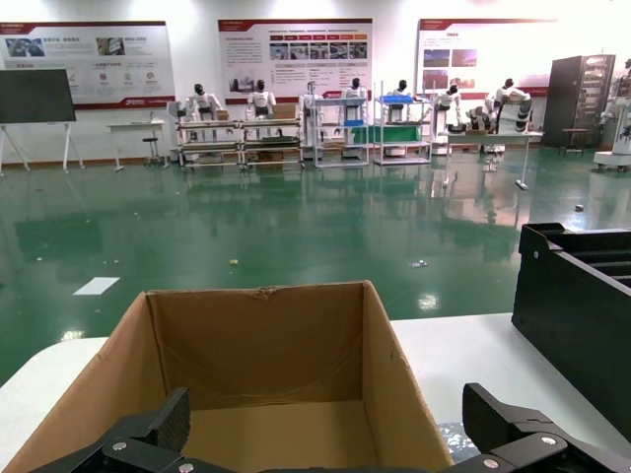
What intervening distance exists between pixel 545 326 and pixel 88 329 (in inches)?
91.67

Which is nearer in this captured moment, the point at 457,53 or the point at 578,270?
the point at 578,270

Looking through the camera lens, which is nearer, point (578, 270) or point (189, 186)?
point (578, 270)

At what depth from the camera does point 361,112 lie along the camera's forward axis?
6.513 meters

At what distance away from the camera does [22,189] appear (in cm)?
539.3

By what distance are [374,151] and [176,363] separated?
21.847 ft

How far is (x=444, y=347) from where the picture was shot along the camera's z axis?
21.98 inches

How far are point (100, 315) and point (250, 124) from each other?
4.717m

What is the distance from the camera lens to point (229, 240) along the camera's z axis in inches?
133.61

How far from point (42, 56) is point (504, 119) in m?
6.985

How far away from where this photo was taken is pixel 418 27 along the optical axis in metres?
6.851

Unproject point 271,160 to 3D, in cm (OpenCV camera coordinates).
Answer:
(-71.3, -128.8, 669.6)

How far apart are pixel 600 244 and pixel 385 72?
23.708 ft

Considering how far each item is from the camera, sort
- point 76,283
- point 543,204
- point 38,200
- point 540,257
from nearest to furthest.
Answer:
point 540,257
point 76,283
point 543,204
point 38,200

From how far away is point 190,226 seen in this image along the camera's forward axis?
382.0cm

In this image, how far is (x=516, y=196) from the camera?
4.383 m

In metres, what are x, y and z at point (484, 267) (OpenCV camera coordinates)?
(1.218, 0.233, 2.736)

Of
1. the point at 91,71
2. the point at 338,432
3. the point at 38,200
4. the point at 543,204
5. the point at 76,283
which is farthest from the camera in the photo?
the point at 91,71

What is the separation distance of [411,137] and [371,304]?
6.384 metres

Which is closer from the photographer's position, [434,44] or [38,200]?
[38,200]

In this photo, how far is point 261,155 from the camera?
665.4 cm

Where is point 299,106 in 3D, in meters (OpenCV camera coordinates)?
(-0.245, -2.292, 6.935)

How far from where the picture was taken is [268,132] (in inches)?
267.37
